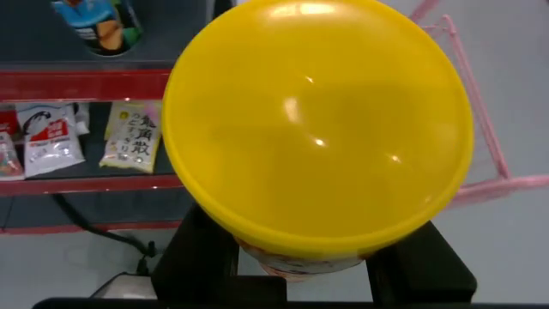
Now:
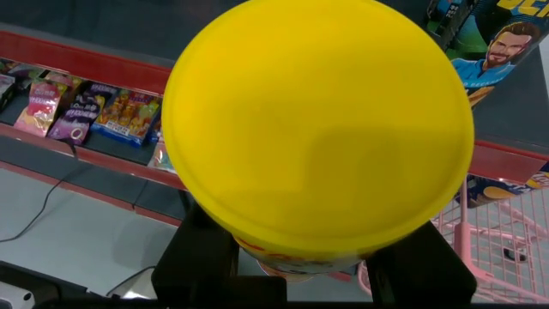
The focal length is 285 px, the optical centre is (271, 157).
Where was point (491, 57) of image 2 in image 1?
out of view
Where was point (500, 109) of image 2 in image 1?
[163, 39]
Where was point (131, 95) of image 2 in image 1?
out of view
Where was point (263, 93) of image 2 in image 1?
out of view
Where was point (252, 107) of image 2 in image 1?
out of view
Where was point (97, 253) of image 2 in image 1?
out of view
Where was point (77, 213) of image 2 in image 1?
out of view
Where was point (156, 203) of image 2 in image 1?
[30, 217]
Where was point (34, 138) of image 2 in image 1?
out of view
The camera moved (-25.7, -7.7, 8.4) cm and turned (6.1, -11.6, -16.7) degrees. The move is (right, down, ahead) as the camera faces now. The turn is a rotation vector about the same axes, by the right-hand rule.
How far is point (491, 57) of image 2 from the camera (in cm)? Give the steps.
Match in image 1: out of view, so can't triangulate
Depth by eye ≈ 21.8 cm
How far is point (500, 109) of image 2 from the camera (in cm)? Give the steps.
Match in image 1: (163, 39)
Lens distortion: small
Without the rotation = (163, 39) rotated by (-6.1, 11.6, 16.7) degrees = (258, 61)
Disparity in x = 258 - 500 = -242 px
Pixels from centre = 258 - 271 = -13 px
Depth = (focal length * move right - pixels from centre * move ahead) / disparity = (285 * (-25.7) - (-13) * 8.4) / (-242) = (-7324.5 - (-109.2)) / (-242) = -7215.3 / (-242) = 29.8 cm
